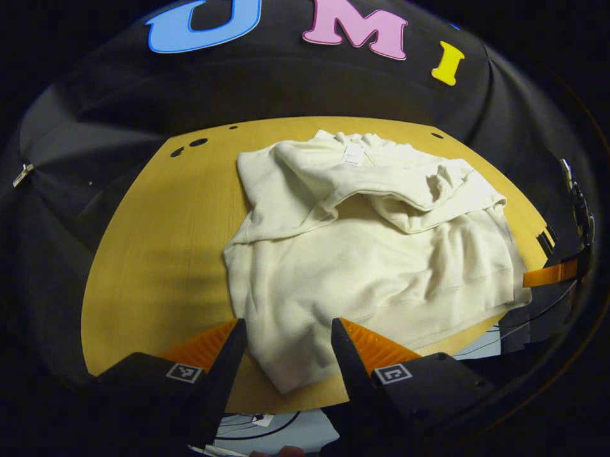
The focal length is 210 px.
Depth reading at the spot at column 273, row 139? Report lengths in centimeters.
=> Roughly 45.2 cm from the viewpoint.
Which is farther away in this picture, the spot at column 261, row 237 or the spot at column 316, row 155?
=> The spot at column 316, row 155, it's more distant.
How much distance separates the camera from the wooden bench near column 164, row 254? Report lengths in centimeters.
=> I'd estimate 22.0 cm.
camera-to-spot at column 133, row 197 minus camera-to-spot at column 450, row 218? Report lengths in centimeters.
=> The spot at column 133, row 197 is farther by 4.9 cm.
